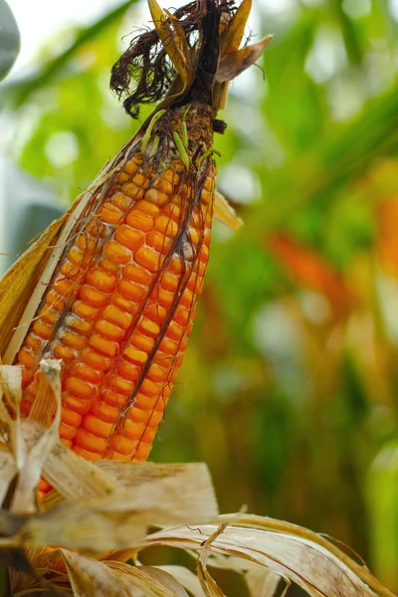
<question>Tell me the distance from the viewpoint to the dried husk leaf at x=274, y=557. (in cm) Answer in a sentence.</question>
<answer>From the lens, the dried husk leaf at x=274, y=557 is about 35.2 centimeters away.</answer>
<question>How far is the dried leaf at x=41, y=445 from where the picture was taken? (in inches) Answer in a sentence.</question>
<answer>The estimated depth of the dried leaf at x=41, y=445 from the camera is 11.7 inches.</answer>
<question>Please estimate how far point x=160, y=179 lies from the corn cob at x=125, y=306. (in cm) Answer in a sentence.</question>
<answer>Point x=160, y=179 and the corn cob at x=125, y=306 sit about 4.8 centimeters from each other.</answer>
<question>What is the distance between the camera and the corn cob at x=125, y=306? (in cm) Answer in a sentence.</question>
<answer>Seen from the camera, the corn cob at x=125, y=306 lies at a depth of 35.0 centimeters.</answer>
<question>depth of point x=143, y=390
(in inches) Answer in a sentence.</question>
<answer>Point x=143, y=390 lies at roughly 14.1 inches from the camera.</answer>
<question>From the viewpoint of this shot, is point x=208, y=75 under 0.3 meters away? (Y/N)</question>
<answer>N</answer>
